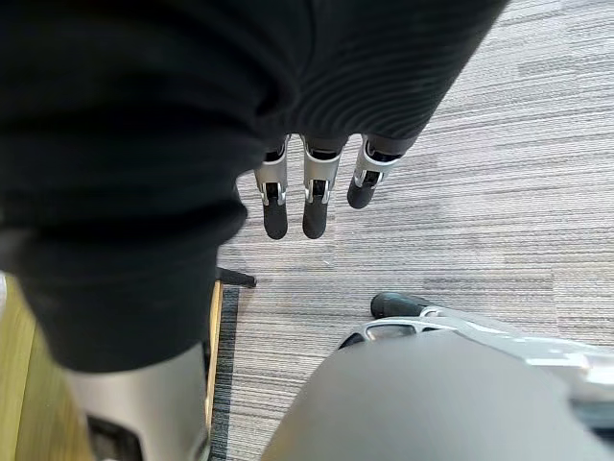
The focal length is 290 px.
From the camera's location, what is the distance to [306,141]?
11.9cm

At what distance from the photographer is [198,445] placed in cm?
6.5

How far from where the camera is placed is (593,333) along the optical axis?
1.390 ft

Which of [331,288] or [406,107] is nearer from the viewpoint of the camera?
[406,107]

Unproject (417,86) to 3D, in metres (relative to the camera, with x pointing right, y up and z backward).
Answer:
(0.027, 0.035, -0.067)

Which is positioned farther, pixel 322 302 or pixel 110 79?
pixel 322 302

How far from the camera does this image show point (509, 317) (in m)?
0.467

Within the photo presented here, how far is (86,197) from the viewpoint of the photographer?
0.041 metres

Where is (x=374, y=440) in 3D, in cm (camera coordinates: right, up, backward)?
(2.1, -5.5, -8.1)

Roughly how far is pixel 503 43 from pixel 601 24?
161mm

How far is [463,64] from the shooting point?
6.8 cm

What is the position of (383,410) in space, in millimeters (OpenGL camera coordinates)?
(26, -53, -91)

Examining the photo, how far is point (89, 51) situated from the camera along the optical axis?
3.5 cm

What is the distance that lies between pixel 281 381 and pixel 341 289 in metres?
0.219

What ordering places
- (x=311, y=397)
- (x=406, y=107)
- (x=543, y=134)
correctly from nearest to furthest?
(x=406, y=107), (x=311, y=397), (x=543, y=134)

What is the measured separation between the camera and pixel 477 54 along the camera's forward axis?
0.567 m

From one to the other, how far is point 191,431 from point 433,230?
548 millimetres

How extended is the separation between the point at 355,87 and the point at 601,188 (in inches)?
24.08

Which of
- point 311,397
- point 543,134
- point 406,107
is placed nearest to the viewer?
point 406,107

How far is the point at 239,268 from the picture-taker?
2.179ft

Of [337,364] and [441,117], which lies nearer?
[337,364]

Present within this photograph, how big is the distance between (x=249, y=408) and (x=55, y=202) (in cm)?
65.3

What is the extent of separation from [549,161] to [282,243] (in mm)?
502
